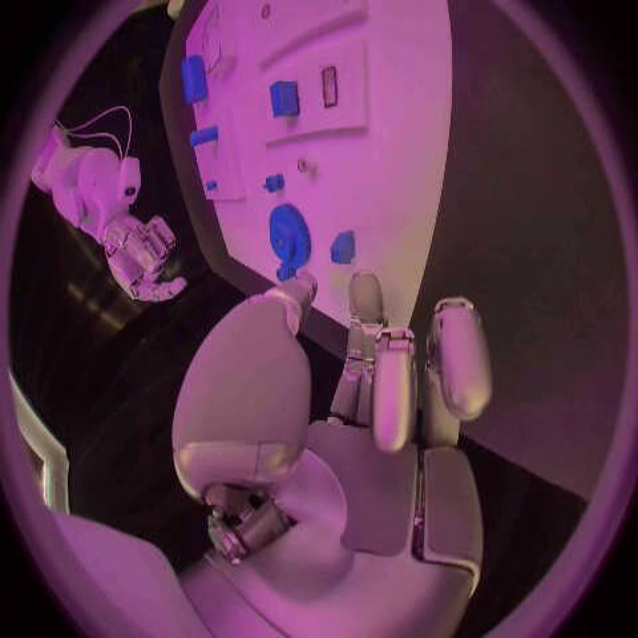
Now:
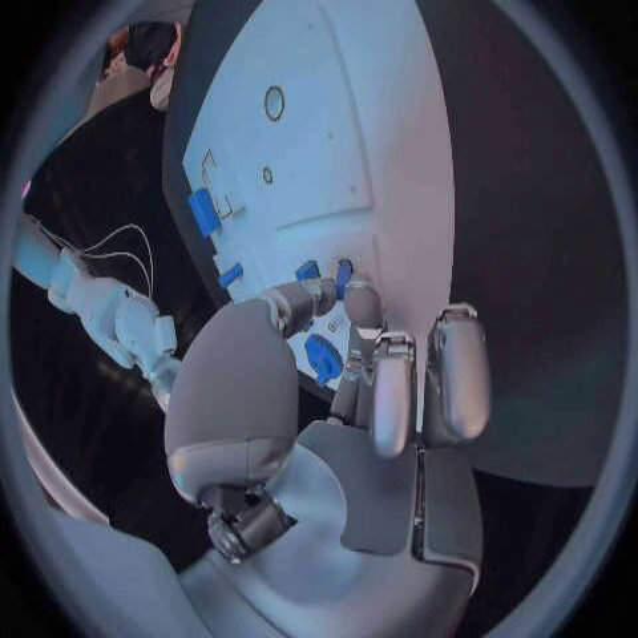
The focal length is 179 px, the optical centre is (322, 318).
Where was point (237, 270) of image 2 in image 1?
[212, 132]
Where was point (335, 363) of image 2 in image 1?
[300, 238]
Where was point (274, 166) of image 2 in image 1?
[275, 5]
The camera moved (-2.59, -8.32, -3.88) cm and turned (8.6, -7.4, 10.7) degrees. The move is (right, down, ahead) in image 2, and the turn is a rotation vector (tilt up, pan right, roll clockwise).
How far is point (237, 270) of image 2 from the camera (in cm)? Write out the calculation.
Same point in image 1: (212, 132)
Lens distortion: too large to triangulate
Depth ~ 24.3 cm
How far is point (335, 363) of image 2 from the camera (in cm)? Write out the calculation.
Same point in image 1: (300, 238)
Lens distortion: too large to triangulate
Depth ~ 22.9 cm
